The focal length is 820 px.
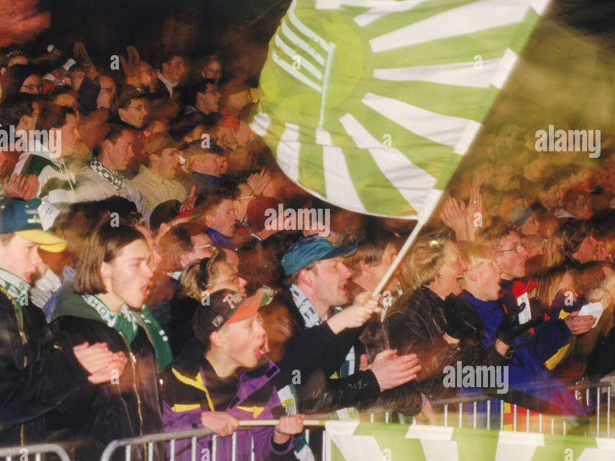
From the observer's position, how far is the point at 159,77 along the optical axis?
12.1ft

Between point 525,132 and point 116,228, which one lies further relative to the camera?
point 525,132

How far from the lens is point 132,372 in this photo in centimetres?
318

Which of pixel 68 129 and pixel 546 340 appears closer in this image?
pixel 68 129

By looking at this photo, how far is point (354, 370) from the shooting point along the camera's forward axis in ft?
11.9

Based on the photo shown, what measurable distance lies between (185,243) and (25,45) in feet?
3.48

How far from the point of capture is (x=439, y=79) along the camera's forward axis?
3477mm

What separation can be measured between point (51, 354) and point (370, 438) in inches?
49.3

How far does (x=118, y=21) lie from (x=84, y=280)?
1.22 m

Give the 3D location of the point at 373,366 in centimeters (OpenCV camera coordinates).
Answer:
(30, 61, 366)

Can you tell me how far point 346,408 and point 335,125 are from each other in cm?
123

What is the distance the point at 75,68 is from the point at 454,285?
78.0 inches

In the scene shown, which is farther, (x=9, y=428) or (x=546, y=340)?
(x=546, y=340)

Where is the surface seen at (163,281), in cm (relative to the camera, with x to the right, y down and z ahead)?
(-60, 21, 342)

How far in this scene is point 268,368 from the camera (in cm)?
346

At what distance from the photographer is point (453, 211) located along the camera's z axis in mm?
3948

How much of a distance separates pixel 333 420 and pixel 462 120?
4.40ft

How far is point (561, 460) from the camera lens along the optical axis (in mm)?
3271

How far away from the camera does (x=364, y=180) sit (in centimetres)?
355

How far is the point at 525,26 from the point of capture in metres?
3.33

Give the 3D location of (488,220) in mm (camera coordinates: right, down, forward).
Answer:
(887, -49, 4041)
